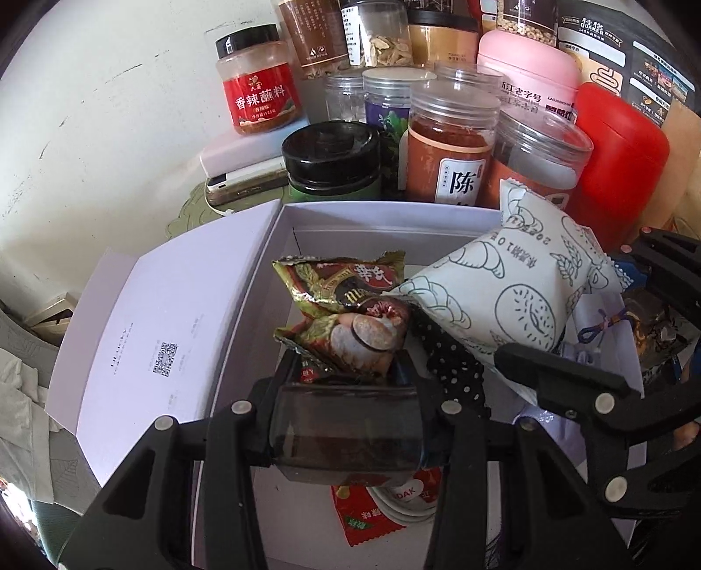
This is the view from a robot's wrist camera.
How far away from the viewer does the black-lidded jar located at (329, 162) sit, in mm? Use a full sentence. The range from the camera to the black-lidded jar located at (329, 162) is 159 millimeters.
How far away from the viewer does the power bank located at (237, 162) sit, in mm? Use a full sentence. The power bank located at (237, 162) has a depth from the camera of 240 millimeters.
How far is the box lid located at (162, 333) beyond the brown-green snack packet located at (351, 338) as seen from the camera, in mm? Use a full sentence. Relative to the camera, the box lid located at (162, 333) is deeper than the brown-green snack packet located at (351, 338) by 31 millimeters.
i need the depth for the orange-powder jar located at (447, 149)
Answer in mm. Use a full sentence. The depth of the orange-powder jar located at (447, 149) is 140 millimeters.
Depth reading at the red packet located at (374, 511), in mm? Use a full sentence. The red packet located at (374, 511) has a depth from the camera of 102 millimeters.
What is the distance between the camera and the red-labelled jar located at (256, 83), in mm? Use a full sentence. From the lens, the red-labelled jar located at (256, 83) is about 181 millimeters away.
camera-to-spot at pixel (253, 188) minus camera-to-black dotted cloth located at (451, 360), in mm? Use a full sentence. Along the viewing axis, the spot at pixel (253, 188) lies beyond the black dotted cloth located at (451, 360) by 125 millimeters.
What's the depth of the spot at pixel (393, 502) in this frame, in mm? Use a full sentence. The spot at pixel (393, 502) is at a depth of 96 millimeters.
